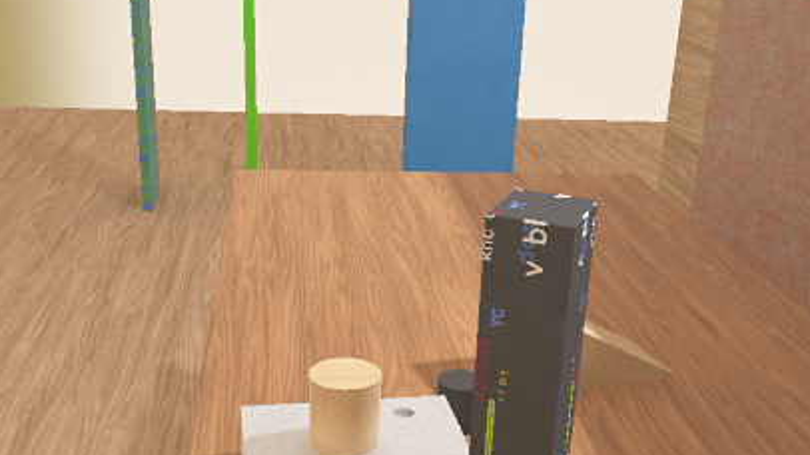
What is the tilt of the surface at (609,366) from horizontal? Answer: 90 degrees
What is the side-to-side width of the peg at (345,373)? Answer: 1.9 inches
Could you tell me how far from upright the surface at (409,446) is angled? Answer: 90 degrees
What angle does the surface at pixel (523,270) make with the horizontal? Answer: 90 degrees
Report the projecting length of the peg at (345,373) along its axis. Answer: 2.0 inches
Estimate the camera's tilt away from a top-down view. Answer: 73 degrees
